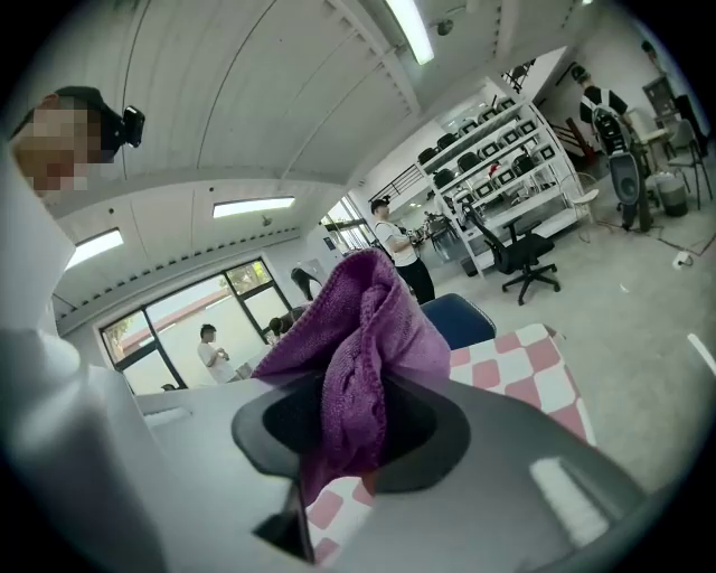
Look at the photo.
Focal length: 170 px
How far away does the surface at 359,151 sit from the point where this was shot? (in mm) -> About 2806 mm.
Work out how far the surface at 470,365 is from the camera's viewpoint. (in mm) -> About 368 mm.
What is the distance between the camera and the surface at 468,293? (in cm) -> About 221.4 cm.
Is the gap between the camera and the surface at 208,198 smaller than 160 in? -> Yes.
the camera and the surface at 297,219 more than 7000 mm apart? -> No.
